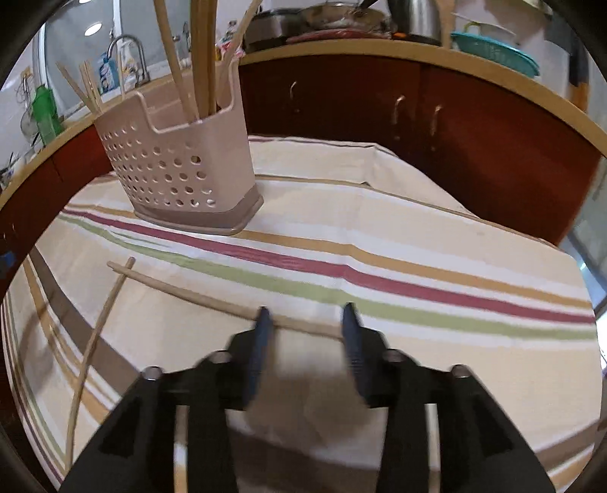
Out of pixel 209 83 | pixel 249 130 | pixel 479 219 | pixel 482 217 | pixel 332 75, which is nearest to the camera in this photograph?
pixel 209 83

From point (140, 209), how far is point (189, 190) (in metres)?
0.12

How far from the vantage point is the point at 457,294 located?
14.4 cm

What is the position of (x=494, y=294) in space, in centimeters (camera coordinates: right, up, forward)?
(15.2, -3.1, 13.9)

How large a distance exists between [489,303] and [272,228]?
0.19 m

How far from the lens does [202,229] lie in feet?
0.66

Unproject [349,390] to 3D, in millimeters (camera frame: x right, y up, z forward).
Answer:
(24, -74, 110)

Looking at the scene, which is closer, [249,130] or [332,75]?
[332,75]

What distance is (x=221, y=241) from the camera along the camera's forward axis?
0.639 feet

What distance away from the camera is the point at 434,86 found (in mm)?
291

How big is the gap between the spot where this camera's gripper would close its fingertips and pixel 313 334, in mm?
13

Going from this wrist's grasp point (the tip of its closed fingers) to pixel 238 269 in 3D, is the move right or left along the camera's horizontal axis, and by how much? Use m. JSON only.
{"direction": "left", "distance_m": 0.053}

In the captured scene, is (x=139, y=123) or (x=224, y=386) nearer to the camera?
(x=224, y=386)

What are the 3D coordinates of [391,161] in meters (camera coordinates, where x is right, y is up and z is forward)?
(0.128, 0.140, 0.313)

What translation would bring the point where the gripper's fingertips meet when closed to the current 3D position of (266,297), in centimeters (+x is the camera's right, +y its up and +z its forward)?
(-2.8, 0.8, 2.5)

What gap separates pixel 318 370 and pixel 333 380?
10 millimetres

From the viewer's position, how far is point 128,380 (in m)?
0.11

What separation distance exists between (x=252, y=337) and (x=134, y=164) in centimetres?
20.0

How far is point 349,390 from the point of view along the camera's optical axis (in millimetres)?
110

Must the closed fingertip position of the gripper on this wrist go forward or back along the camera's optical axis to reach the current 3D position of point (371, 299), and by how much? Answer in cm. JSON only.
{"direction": "forward", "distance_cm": 1.9}

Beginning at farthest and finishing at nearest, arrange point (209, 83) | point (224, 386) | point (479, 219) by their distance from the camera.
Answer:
point (479, 219) > point (209, 83) > point (224, 386)

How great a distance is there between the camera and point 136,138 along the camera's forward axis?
13.9cm

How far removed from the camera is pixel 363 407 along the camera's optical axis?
0.10m

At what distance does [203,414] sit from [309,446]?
2.87 inches

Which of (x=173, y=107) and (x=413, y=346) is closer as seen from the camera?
(x=413, y=346)

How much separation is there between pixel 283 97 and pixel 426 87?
0.47 metres

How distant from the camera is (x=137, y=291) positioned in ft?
0.54
